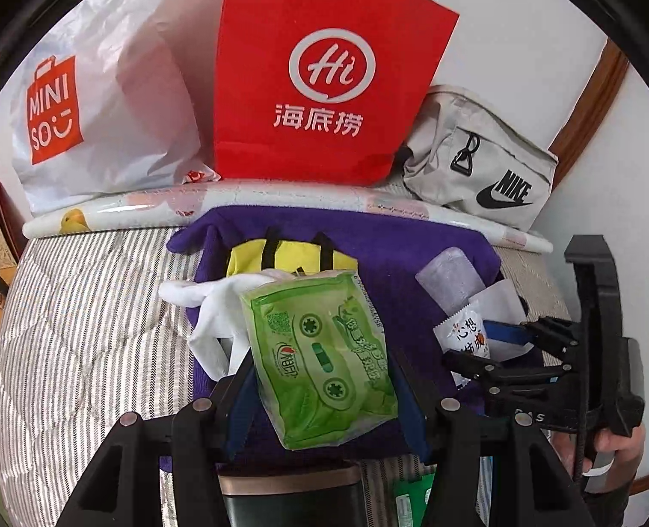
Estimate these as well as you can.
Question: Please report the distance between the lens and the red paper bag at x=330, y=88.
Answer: I'd say 22.6 cm.

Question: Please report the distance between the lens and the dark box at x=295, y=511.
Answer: I'd say 8.4 cm.

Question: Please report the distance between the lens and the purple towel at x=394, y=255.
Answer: I'd say 27.7 cm.

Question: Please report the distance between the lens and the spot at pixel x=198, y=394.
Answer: I'd say 12.9 cm.

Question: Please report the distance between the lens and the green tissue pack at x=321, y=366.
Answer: I'd say 9.6 cm.

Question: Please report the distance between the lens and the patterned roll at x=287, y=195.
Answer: I'd say 24.9 cm.

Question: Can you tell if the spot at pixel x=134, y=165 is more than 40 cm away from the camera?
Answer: no

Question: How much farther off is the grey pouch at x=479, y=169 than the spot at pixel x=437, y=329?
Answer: Roughly 9.9 cm farther from the camera.

